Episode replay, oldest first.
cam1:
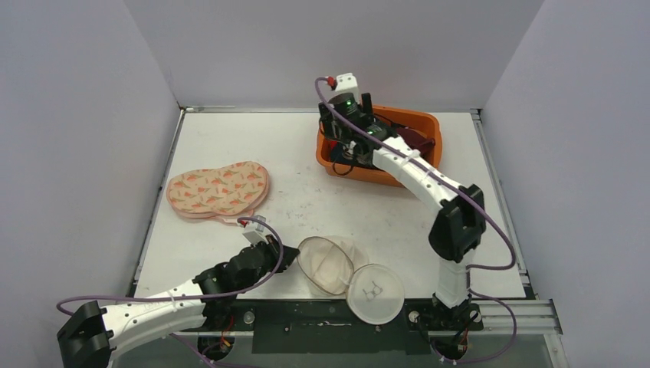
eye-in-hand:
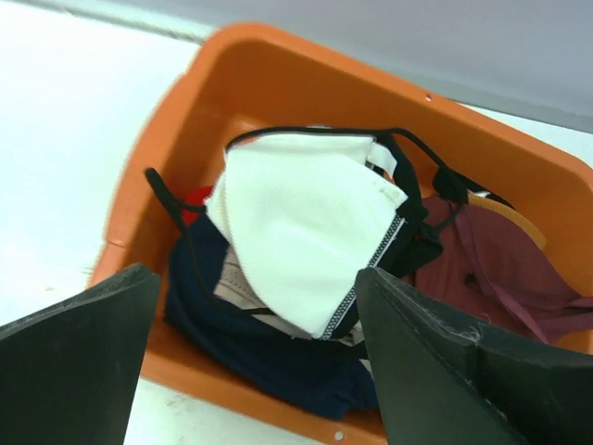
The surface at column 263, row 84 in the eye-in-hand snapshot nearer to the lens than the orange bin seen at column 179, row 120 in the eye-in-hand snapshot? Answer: Nope.
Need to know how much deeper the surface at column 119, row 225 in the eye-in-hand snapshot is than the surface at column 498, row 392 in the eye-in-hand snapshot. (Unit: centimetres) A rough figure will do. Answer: About 20 centimetres.
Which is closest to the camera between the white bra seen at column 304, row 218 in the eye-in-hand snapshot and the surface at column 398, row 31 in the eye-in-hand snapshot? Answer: The white bra seen at column 304, row 218 in the eye-in-hand snapshot.
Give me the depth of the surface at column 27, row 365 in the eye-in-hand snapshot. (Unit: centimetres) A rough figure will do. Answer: Looks like 6 centimetres.
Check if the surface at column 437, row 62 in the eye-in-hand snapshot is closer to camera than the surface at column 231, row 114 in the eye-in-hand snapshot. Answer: Nope.
